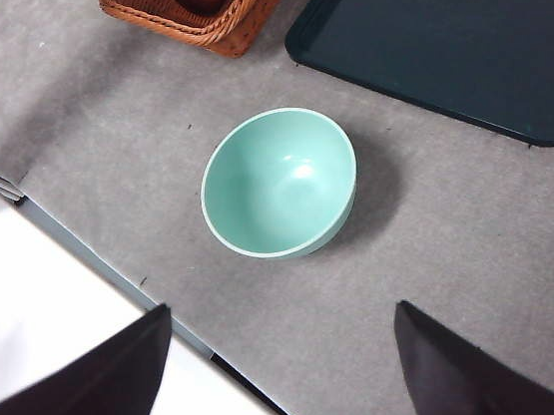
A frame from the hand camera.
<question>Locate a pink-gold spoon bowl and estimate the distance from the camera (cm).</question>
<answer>I'd need a view that shows the pink-gold spoon bowl, and this one doesn't.</answer>
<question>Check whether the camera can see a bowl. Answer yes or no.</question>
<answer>yes</answer>
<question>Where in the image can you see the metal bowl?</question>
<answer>I can't find the metal bowl in this picture.</answer>
